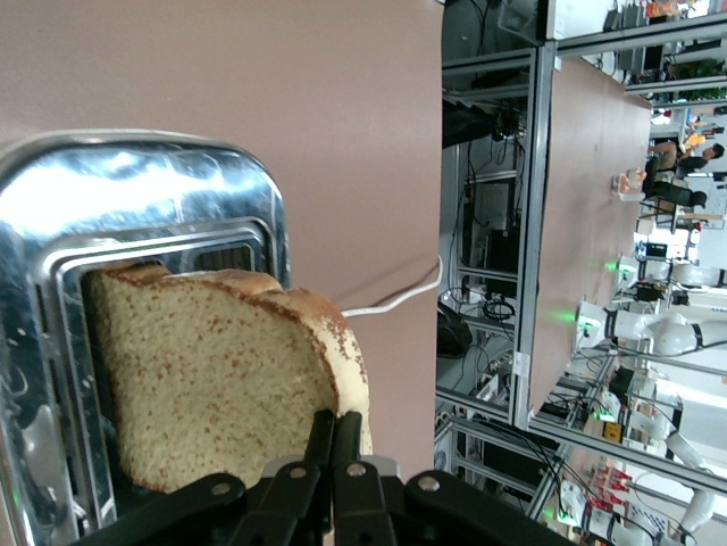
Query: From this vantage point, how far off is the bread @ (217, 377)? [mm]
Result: Estimated at 175 millimetres.
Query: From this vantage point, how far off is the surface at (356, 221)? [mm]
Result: Estimated at 605 millimetres.
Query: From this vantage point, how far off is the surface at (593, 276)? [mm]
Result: Estimated at 2066 millimetres.
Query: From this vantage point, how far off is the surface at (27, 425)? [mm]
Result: Estimated at 173 millimetres.
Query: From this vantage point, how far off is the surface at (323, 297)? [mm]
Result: Estimated at 167 millimetres.
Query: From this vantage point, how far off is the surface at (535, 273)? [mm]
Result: Estimated at 1350 millimetres.
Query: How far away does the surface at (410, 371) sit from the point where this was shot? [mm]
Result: The camera is 780 millimetres from the surface at (410, 371).
